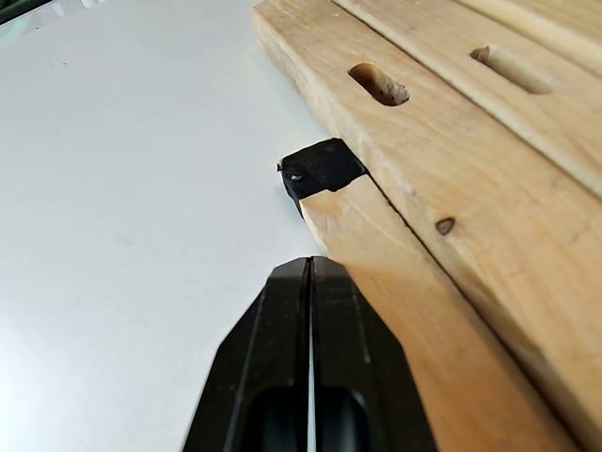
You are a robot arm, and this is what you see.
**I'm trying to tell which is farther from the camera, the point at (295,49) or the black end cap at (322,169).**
From the camera's viewpoint, the farther of the point at (295,49) and the black end cap at (322,169) is the point at (295,49).

